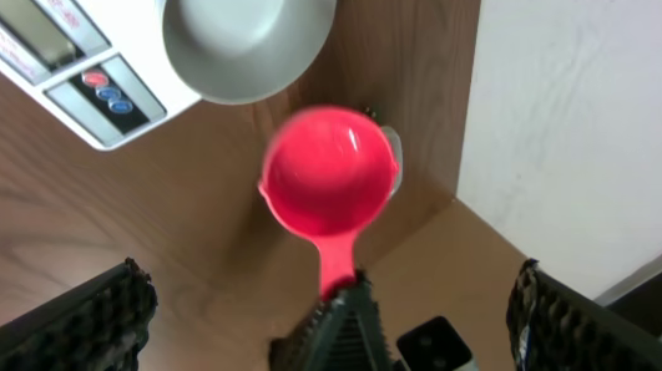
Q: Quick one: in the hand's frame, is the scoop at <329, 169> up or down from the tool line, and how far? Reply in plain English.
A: The up/down move of the end effector in its own frame that lines it up with the scoop at <329, 169> is 0.030 meters down.
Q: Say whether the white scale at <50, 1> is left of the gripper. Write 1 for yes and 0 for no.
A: 1
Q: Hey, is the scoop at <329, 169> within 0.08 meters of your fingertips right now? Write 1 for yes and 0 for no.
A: 0
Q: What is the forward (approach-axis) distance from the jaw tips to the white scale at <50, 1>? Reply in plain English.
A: The white scale at <50, 1> lies ahead of the gripper tips, along the gripper axis, by 0.173 meters.
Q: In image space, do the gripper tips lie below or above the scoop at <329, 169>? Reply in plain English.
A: In the picture, the gripper tips are below the scoop at <329, 169>.
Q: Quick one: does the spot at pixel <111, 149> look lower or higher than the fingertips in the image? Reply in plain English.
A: In the image, the spot at pixel <111, 149> appears higher than the fingertips.
